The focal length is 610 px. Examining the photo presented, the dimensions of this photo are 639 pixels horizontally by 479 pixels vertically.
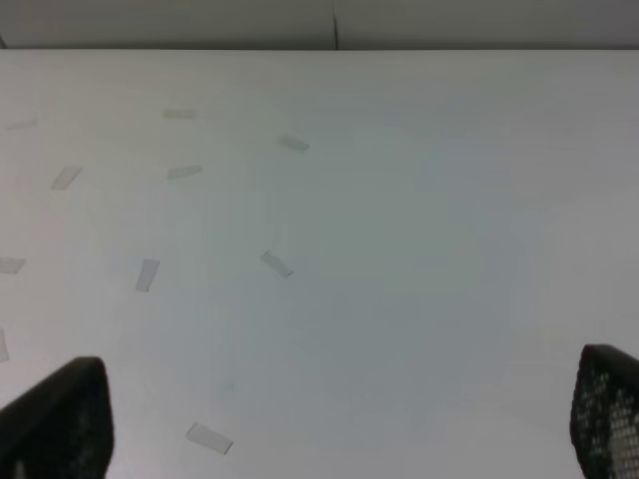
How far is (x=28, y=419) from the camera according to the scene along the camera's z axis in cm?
9.7

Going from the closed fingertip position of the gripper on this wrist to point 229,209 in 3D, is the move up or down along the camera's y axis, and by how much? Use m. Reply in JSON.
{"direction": "up", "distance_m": 0.056}

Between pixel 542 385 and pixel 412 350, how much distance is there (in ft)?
0.274

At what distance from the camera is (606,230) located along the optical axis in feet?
1.536

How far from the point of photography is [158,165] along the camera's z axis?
543 millimetres

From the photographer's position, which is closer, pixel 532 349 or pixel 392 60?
pixel 532 349

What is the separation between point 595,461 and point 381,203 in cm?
39.2

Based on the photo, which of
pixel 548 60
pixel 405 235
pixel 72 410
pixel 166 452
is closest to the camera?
pixel 72 410

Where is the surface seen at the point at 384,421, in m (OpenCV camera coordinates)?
(0.039, 0.113, 0.381)

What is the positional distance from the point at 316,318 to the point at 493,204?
0.580 feet

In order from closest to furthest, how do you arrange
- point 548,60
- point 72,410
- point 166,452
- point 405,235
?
point 72,410 → point 166,452 → point 405,235 → point 548,60

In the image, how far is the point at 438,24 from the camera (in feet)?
2.020

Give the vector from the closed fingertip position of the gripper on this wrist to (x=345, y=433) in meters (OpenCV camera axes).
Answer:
(0.013, 0.089, 0.257)

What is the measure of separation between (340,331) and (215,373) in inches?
3.53

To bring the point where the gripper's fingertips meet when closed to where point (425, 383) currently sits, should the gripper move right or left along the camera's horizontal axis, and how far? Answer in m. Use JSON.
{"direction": "right", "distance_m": 0.065}

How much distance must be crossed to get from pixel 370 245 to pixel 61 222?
0.837 feet

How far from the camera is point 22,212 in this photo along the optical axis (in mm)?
513

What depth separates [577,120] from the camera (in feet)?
1.809

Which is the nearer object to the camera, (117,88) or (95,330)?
(95,330)

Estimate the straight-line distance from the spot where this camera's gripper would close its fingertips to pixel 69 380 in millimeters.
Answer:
49

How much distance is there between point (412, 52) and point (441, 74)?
0.048 m

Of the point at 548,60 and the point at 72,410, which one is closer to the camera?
the point at 72,410

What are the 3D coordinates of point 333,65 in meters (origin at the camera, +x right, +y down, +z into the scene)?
(0.013, -0.180, 0.628)

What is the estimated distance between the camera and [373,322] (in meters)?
0.427

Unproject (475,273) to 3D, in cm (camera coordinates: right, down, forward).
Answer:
(11.3, 2.5, 44.9)

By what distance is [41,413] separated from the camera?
0.329 feet

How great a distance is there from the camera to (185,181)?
52.8 centimetres
